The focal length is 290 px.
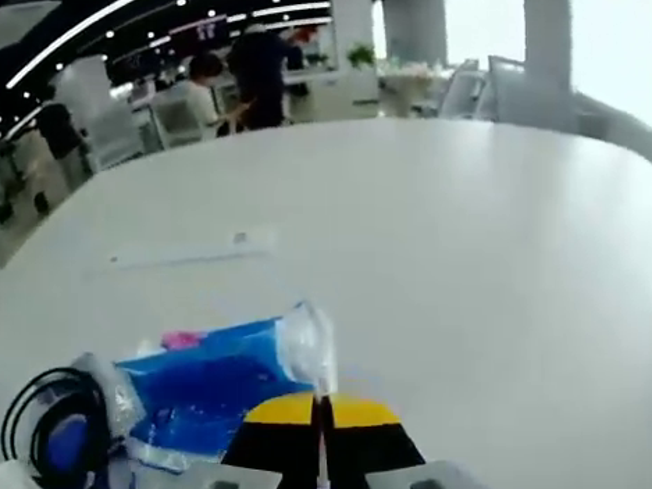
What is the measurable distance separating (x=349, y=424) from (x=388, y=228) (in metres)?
0.273

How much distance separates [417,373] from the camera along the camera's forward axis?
0.186m

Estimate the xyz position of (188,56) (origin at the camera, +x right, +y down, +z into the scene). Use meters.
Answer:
(-1.348, -1.910, 2.269)

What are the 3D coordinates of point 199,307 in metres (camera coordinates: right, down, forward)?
(-0.120, 0.059, 0.257)

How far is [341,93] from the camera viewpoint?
2.666m

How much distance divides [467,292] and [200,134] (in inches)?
85.72

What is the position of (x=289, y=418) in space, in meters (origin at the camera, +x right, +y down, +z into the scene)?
(-0.011, 0.054, 0.080)

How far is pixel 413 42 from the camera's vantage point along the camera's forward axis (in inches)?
156.09

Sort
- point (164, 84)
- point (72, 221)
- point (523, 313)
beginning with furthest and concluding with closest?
1. point (164, 84)
2. point (72, 221)
3. point (523, 313)

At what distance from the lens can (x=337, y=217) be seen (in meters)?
0.364

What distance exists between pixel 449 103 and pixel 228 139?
3.777 ft

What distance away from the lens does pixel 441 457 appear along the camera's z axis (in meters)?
0.134

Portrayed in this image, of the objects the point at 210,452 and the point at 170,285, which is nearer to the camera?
the point at 210,452

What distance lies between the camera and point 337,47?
4.248m

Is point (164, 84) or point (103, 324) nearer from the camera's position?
point (103, 324)

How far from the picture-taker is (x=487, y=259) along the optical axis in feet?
0.907

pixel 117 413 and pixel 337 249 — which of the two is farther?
pixel 337 249

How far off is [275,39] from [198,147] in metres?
1.852

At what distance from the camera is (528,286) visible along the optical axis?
237 mm

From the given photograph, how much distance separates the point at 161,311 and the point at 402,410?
0.235 metres

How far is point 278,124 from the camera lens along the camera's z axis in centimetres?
240.5

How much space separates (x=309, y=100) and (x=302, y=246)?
2.767 m

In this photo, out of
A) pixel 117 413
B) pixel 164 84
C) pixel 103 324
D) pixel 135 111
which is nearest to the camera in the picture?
pixel 117 413
